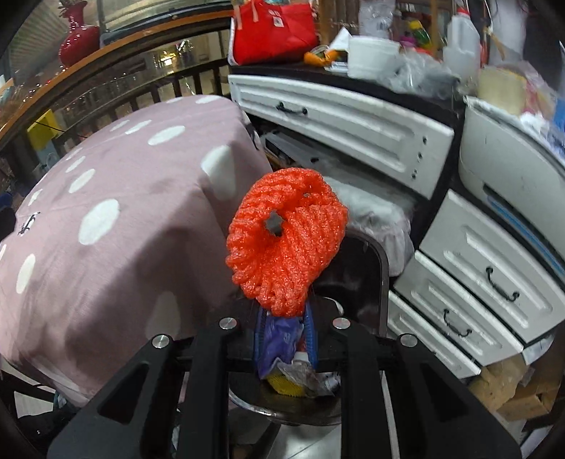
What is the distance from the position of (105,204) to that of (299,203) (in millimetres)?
232

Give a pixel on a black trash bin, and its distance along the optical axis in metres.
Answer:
(378, 268), 0.313 metres

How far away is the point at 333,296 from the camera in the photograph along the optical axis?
0.50 m

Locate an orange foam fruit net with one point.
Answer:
[284,239]

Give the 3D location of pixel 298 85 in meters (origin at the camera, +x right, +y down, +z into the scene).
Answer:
(0.037, -0.349, 0.458)

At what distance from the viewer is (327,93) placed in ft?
1.33

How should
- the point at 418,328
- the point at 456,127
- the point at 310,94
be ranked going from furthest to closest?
1. the point at 418,328
2. the point at 310,94
3. the point at 456,127

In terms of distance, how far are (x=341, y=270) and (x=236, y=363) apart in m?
0.40

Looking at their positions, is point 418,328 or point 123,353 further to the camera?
point 418,328

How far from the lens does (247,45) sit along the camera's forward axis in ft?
1.76

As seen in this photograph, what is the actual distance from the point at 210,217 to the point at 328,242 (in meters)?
0.14

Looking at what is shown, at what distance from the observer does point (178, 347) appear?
2.74 inches

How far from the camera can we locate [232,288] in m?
0.30

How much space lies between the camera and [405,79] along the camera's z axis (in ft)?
0.76

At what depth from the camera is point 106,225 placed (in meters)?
0.18

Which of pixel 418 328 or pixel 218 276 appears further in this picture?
pixel 418 328

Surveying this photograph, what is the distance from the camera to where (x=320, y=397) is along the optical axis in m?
0.36

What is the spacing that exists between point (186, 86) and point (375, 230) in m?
1.34

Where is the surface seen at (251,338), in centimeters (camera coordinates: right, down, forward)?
(-1.2, 4.0, 7.4)
